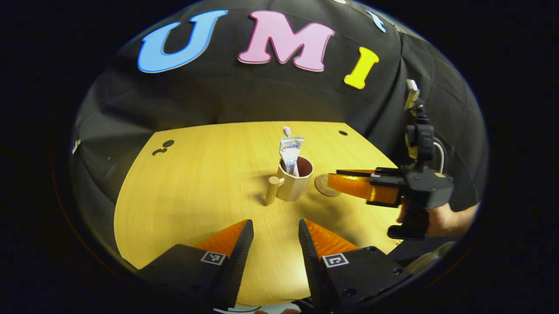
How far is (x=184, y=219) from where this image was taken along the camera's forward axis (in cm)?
23.3

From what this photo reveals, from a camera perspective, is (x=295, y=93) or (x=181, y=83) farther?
(x=295, y=93)

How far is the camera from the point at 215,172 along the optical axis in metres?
0.362

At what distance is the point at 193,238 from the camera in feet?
0.668

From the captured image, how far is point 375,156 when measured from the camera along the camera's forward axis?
569mm

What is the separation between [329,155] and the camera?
0.514m

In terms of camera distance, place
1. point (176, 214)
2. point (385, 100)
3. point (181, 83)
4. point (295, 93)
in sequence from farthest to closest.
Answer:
point (385, 100), point (295, 93), point (181, 83), point (176, 214)

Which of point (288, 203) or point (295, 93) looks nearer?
point (288, 203)

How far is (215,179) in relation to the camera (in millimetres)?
342

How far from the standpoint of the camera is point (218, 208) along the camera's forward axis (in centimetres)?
27.9

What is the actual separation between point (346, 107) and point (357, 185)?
2.143ft

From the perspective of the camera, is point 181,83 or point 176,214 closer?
point 176,214

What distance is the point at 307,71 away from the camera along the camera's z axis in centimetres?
45.4

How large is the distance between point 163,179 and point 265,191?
306 mm

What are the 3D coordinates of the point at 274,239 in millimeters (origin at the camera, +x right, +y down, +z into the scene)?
(-9, 183, 242)

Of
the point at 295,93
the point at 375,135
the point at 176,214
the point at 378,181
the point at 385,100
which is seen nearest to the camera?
the point at 378,181

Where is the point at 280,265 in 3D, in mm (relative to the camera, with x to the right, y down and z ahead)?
(2, 229, 194)

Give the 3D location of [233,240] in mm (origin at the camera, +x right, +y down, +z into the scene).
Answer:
(-38, 77, 94)

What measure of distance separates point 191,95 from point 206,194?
42.3cm

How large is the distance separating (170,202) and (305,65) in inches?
26.91

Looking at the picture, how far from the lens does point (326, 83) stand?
521mm

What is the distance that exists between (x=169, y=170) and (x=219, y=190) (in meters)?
0.194

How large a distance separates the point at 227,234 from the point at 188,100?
559 mm
